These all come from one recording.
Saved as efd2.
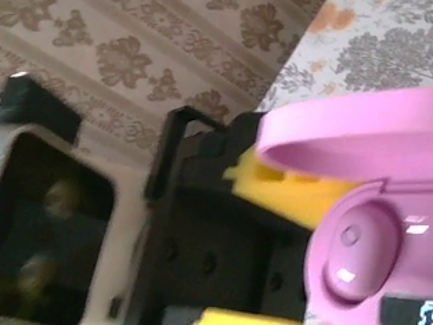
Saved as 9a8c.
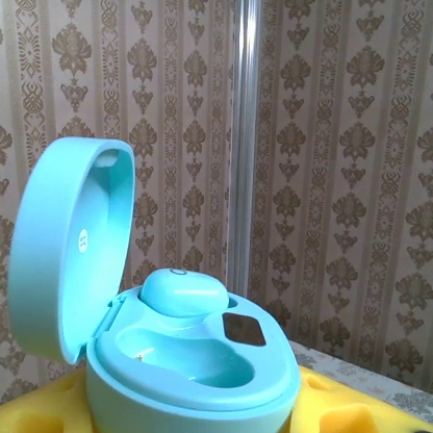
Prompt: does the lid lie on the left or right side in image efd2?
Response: Right.

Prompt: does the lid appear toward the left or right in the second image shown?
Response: Left.

